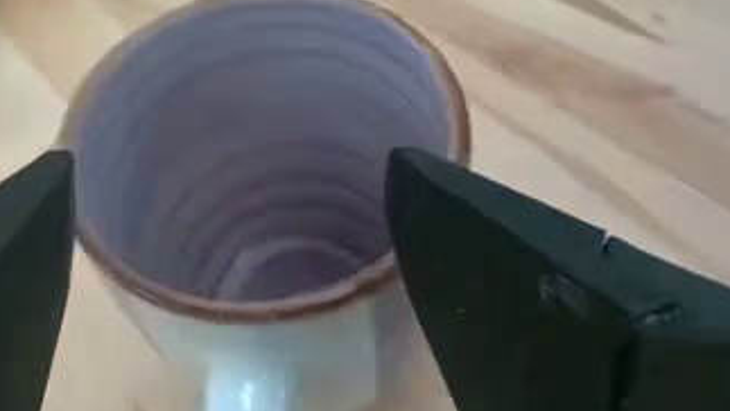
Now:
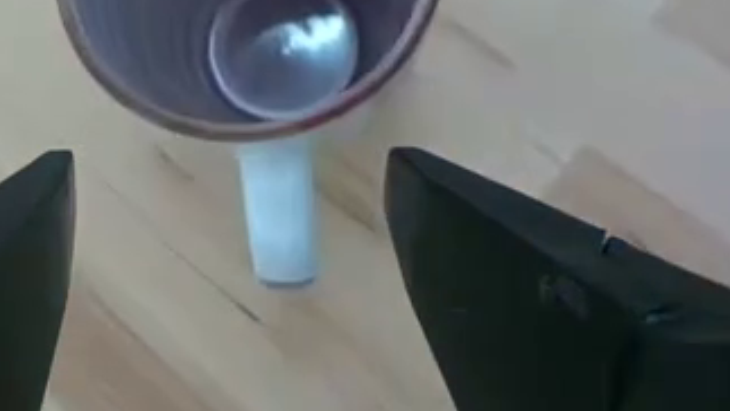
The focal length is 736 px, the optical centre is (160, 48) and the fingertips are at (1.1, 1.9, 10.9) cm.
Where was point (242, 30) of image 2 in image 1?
[259, 285]
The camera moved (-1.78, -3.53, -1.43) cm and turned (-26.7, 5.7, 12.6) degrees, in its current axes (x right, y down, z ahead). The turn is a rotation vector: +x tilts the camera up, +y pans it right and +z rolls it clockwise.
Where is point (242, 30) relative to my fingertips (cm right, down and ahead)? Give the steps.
Same point in image 1: (259, 285)
Lens distortion: small
Corrected for the turn = (259, 285) rotated by (26.7, -5.7, -12.6) degrees = (192, -83)
Shift in y = -83 - 30 = -113 px
Pixels from centre = -83 - 48 = -131 px
Depth = (focal length * move down - pixels from centre * move ahead) / shift = (736 * (-3.53) - (-131) * (-1.43)) / (-113) = (-2598.08 - 187.33) / (-113) = -2785.41 / (-113) = 24.6 cm
Right of the camera = (x - centre x) * depth / focal length = (242 - 160) * 24.6 / 736 = 2.7 cm
Down from the camera = (y - centre y) * depth / focal length = (30 - 48) * 24.6 / 736 = -0.6 cm
From the fingertips = (right, down, depth) - fingertips = (2.7, -0.6, 24.6) - (1.1, 1.9, 10.9) = (1.6, -2.5, 13.7) cm
Is that point where the fingertips would close? no
